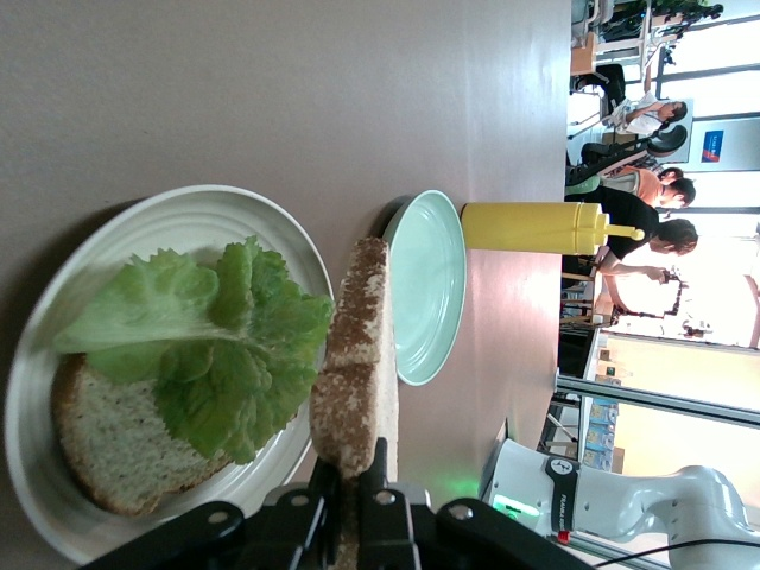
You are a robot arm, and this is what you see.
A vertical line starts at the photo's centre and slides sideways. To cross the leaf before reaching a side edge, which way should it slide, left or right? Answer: left
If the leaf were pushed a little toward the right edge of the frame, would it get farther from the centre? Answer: no
